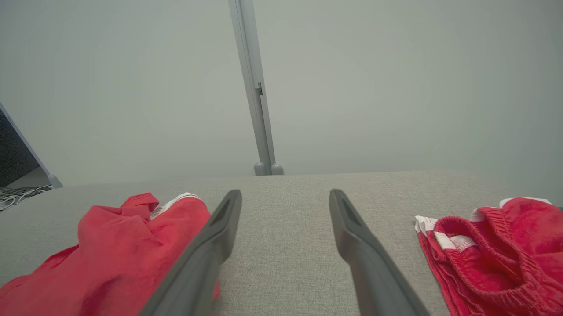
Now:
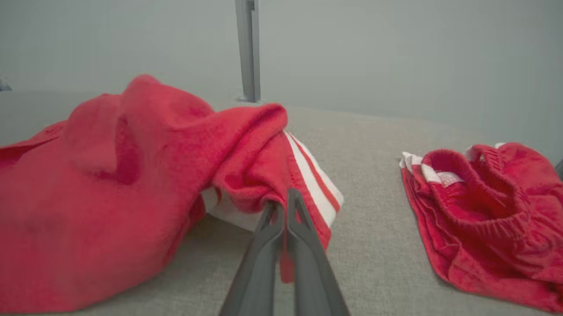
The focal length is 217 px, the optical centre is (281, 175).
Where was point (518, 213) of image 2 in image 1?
[526, 283]
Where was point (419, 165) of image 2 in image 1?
[433, 231]
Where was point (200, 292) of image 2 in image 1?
out of view
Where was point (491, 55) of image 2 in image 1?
[483, 95]
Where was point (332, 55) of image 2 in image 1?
[334, 119]
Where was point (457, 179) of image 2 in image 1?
[470, 243]
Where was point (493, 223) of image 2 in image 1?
[506, 293]
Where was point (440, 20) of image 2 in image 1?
[426, 76]
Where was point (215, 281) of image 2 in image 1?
out of view
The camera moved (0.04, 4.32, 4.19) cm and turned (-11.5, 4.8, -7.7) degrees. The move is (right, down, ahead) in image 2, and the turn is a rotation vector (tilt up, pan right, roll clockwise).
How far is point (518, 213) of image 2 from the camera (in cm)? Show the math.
In image 1: (526, 283)
Lens distortion: too large to triangulate
Depth by eye ≈ 13.5 cm
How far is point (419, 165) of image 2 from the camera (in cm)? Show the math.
In image 1: (433, 231)
Lens distortion: small
Corrected for the turn = (433, 231) rotated by (11.5, -4.8, 7.7) degrees = (397, 202)
Parallax in y = 202 - 165 = 37 px
Pixels from centre = 202 - 175 = 27 px
Depth = (focal length · move down - pixels from centre · move ahead) / parallax = (217 · 4.32 - 27 · 4.19) / 37 = (937.44 - 113.13) / 37 = 824.31 / 37 = 22.3 cm
